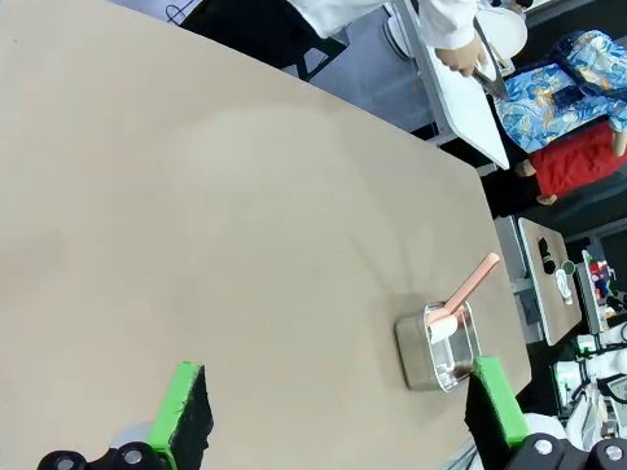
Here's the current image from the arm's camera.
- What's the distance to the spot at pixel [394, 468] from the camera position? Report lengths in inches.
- ~21.7 inches
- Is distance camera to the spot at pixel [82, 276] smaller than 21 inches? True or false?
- true
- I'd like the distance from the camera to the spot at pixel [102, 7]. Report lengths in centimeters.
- ~40.9 centimeters
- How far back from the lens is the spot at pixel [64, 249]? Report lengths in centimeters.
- ~32.3 centimeters
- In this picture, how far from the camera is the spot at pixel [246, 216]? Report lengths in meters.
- ~0.490 meters
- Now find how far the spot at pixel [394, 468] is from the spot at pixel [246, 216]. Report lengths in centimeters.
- ~36.9 centimeters
